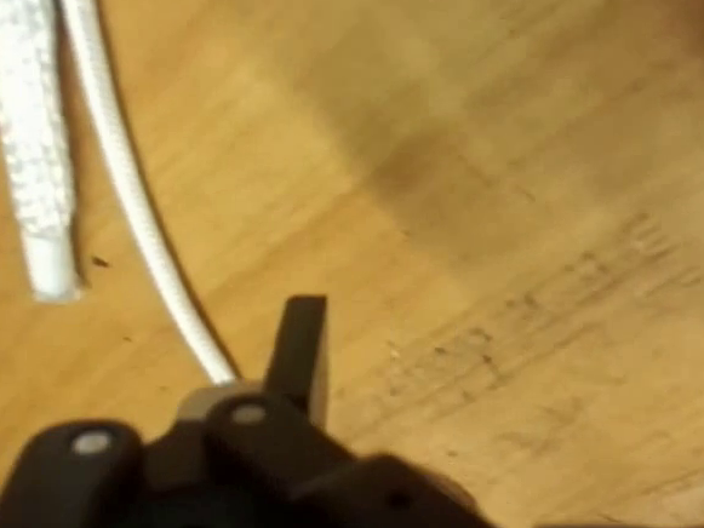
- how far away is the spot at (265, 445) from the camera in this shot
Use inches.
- 4.4 inches
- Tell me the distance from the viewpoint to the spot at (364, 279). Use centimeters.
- 21.7 centimeters
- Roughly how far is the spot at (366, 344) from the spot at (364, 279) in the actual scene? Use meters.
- 0.022 meters
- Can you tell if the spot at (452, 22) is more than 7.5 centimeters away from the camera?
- Yep
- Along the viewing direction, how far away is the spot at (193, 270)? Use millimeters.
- 233 millimeters
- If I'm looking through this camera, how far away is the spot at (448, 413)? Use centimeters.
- 24.0 centimeters
